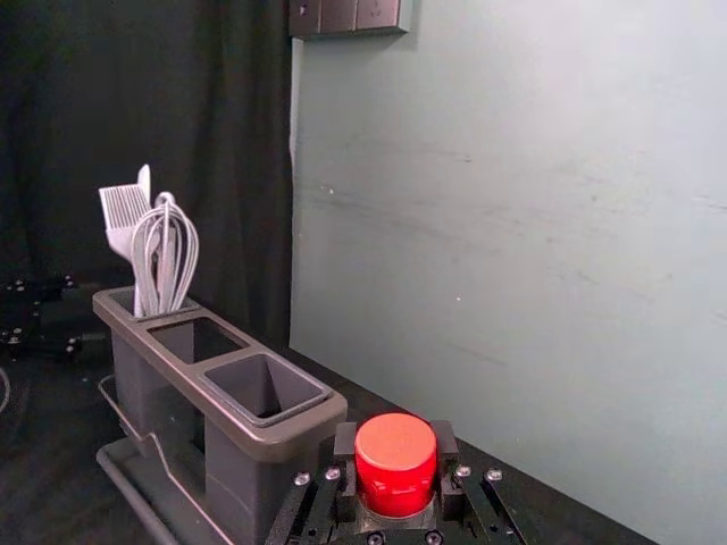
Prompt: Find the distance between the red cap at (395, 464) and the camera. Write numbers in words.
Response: one hundred twenty-three millimetres

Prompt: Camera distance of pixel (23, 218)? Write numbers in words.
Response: seven hundred forty-six millimetres

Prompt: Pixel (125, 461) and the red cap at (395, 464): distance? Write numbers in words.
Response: three hundred sixty-two millimetres

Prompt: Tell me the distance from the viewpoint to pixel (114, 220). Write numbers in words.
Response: three hundred twenty-seven millimetres

